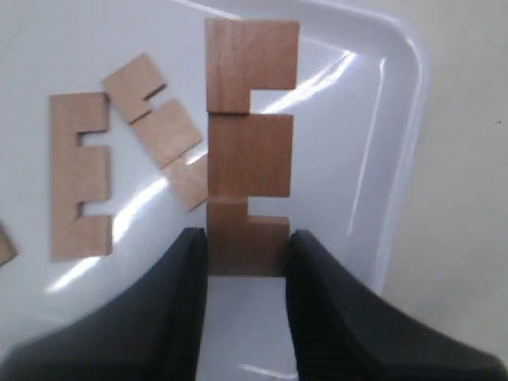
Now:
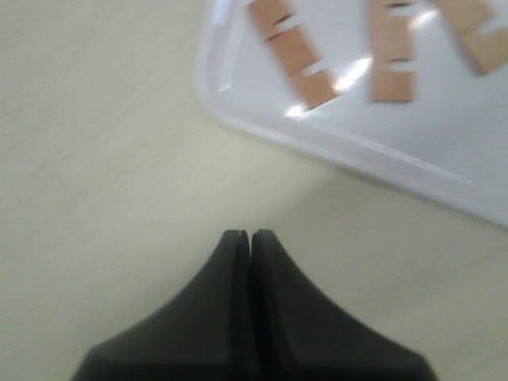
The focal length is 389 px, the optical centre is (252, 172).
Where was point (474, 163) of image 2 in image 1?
hidden
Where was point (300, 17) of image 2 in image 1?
out of view
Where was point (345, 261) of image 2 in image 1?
out of view
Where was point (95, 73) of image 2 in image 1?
out of view
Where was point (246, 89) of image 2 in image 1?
out of view
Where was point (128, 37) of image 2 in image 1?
out of view
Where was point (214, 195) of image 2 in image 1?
out of view
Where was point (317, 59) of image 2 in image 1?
out of view
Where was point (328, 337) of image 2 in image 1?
on the gripper
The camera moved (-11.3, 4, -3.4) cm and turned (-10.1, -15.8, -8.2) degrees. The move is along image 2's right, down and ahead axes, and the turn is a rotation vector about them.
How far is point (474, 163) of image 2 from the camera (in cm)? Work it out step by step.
In image 1: hidden, so can't triangulate
Estimated depth ≈ 23.0 cm
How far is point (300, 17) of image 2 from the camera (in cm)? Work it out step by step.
In image 1: out of view, so can't triangulate
Estimated depth ≈ 24.3 cm
